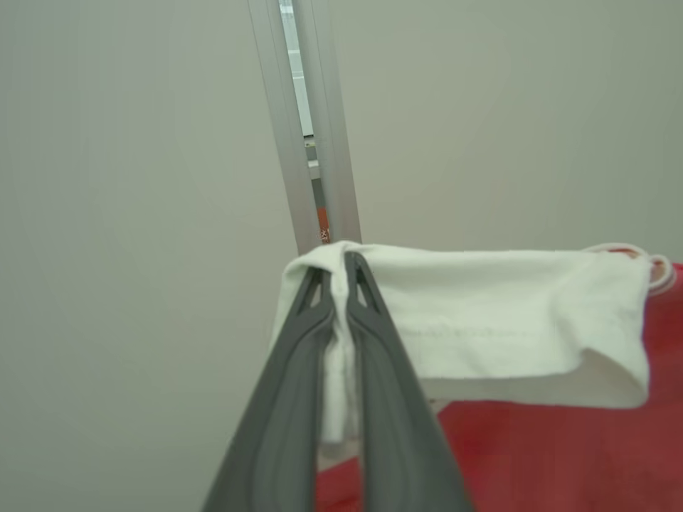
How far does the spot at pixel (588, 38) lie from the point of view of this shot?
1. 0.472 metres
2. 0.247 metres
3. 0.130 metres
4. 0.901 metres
1. 0.472 metres
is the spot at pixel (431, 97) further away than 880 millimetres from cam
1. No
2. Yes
1. No
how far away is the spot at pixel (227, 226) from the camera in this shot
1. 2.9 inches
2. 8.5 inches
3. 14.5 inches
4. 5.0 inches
3. 14.5 inches
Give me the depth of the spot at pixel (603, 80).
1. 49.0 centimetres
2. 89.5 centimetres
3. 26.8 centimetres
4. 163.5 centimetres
1. 49.0 centimetres
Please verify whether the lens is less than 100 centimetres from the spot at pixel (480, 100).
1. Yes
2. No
1. Yes
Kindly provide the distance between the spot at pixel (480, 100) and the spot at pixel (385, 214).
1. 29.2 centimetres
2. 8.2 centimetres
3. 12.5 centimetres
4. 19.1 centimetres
4. 19.1 centimetres
